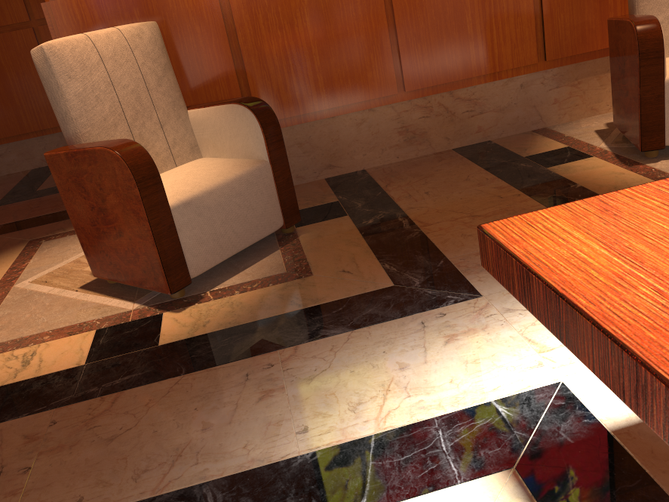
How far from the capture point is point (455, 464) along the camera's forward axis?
1427mm

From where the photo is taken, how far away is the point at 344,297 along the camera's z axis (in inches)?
88.9

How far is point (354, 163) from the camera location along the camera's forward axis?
362 centimetres

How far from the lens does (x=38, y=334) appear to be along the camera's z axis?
2.45 metres

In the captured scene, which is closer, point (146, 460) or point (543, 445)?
point (543, 445)

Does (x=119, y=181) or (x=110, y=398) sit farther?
(x=119, y=181)

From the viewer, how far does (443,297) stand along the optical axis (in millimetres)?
2125

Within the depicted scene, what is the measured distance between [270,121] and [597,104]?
6.74 feet

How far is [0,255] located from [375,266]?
2.10 m

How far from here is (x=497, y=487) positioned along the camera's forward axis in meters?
1.34

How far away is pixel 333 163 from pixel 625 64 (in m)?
1.51

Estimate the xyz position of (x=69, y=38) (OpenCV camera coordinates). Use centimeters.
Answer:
(-102, -81, 257)

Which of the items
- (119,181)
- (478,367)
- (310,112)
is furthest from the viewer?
(310,112)

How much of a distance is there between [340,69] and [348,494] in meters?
2.45

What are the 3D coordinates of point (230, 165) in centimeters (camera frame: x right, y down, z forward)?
(-42, -34, 269)

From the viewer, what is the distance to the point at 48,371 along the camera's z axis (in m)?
2.17

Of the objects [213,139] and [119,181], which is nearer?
[119,181]

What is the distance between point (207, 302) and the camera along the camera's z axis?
2430 millimetres

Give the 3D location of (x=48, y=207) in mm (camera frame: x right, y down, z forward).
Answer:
(-1767, -271, 4172)

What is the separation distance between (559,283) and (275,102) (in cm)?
264

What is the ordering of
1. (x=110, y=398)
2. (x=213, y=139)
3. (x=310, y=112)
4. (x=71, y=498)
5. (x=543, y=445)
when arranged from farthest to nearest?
(x=310, y=112)
(x=213, y=139)
(x=110, y=398)
(x=71, y=498)
(x=543, y=445)

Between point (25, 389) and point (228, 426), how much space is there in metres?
0.78

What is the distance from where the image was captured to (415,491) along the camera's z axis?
1.38 meters
